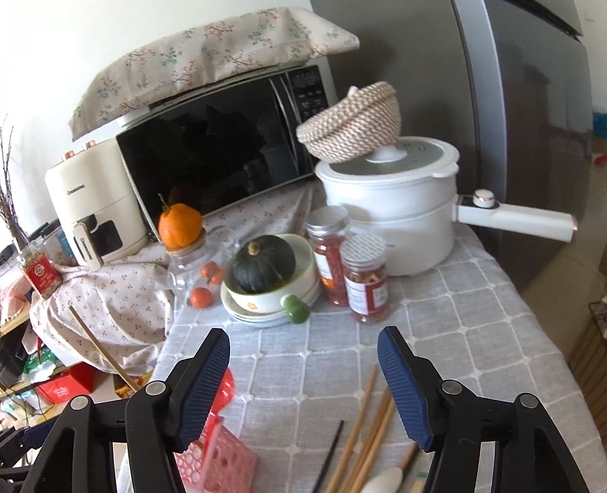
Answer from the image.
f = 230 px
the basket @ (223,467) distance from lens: 7.0 inches
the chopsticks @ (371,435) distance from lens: 9.3 inches
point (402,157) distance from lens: 15.3 inches
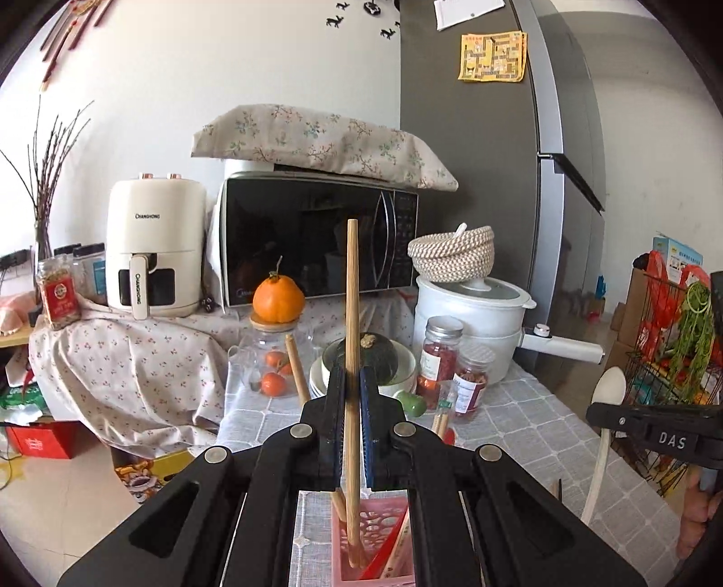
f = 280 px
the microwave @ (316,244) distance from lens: 22.0 inches
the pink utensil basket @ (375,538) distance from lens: 7.1 inches
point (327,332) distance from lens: 26.2 inches
